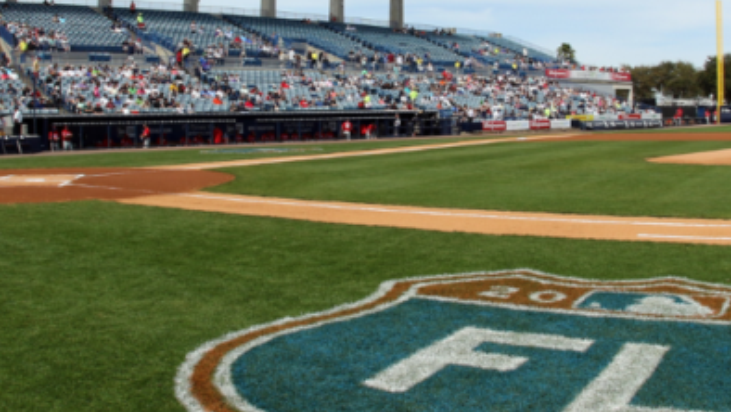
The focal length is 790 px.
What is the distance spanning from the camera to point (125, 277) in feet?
26.7

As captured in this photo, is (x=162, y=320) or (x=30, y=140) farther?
(x=30, y=140)

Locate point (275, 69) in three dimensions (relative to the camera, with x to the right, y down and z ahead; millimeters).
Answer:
(-5344, -8146, 46864)

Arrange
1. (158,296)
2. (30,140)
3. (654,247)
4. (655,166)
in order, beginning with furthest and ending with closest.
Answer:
1. (30,140)
2. (655,166)
3. (654,247)
4. (158,296)

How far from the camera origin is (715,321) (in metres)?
6.15

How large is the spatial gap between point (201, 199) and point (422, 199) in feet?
13.9

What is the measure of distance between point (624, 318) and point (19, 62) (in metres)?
38.7

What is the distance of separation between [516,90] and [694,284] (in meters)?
52.2

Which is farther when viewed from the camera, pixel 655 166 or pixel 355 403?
pixel 655 166

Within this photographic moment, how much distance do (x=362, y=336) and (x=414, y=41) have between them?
55317 millimetres

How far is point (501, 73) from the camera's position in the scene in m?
60.6

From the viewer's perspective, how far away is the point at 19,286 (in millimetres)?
7747

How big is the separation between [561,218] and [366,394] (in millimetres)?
7984

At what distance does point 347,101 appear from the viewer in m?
44.6

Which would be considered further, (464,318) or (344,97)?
(344,97)

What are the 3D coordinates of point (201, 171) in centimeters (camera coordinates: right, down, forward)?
(-447, -95, 2158)

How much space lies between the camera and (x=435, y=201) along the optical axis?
14.5 metres

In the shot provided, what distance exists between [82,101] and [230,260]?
30003 millimetres

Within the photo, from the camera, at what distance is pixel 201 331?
20.3ft

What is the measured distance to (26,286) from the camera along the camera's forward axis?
774cm

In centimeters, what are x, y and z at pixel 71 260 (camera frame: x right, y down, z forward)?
(-332, 61, 902)

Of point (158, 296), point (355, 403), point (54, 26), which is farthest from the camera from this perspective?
point (54, 26)

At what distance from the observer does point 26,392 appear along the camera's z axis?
16.1ft
